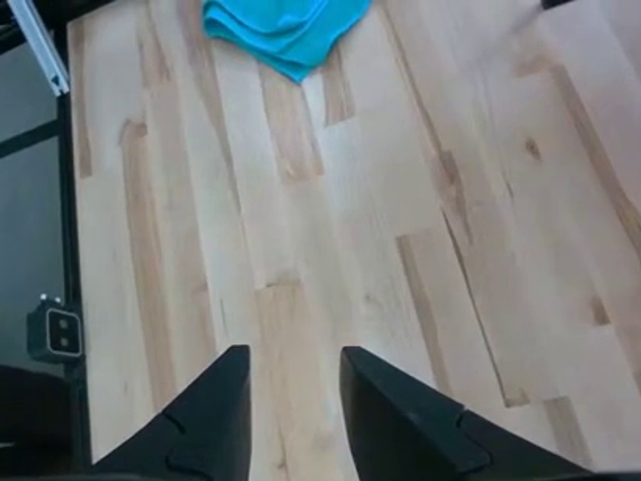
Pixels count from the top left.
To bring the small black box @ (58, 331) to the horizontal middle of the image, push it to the right.
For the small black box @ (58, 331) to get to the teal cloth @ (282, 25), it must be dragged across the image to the right.
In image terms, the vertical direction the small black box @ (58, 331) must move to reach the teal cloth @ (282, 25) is up.
